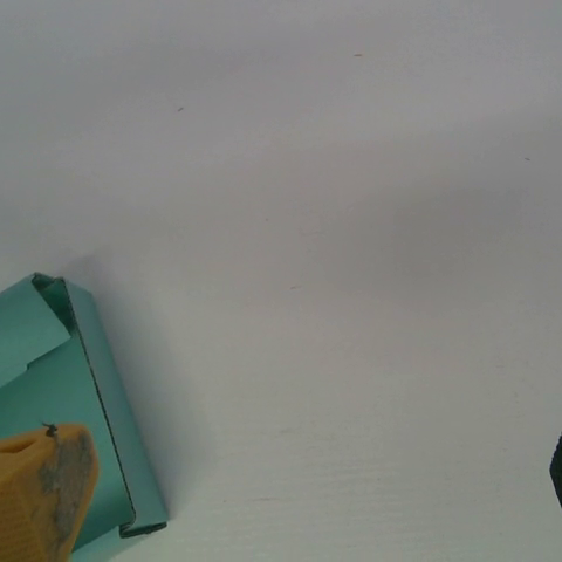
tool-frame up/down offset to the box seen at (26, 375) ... Down: 10.4 centimeters.
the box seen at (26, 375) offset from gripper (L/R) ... Left: 18.5 centimeters.
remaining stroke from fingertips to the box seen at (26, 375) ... 15.8 centimeters.
